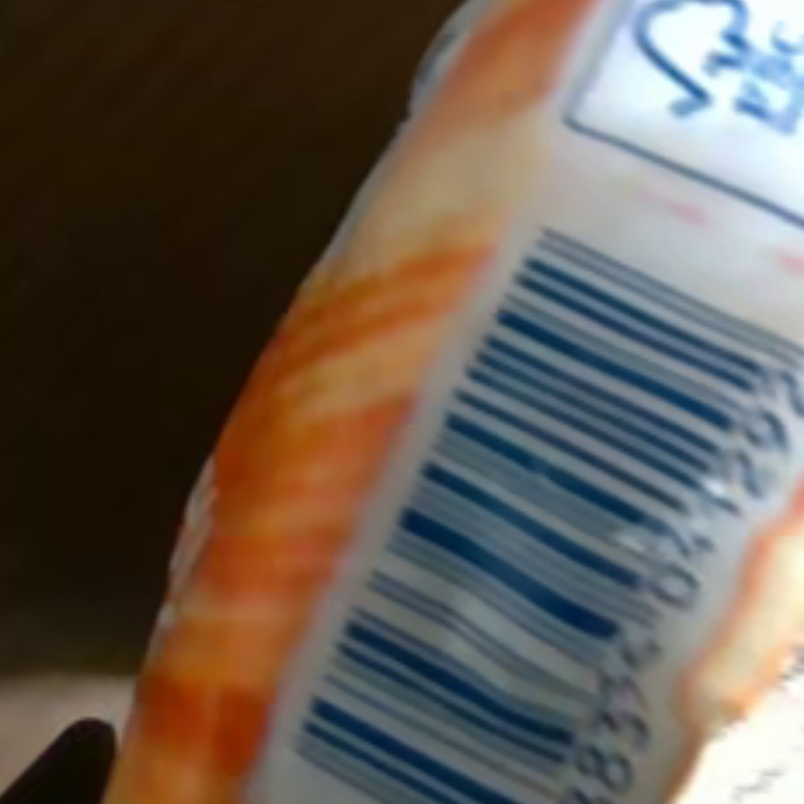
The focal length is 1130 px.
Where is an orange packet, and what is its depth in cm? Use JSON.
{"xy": [729, 231], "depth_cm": 5.6}
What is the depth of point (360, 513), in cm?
5.8
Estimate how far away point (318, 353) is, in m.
0.062
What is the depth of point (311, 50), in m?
0.099
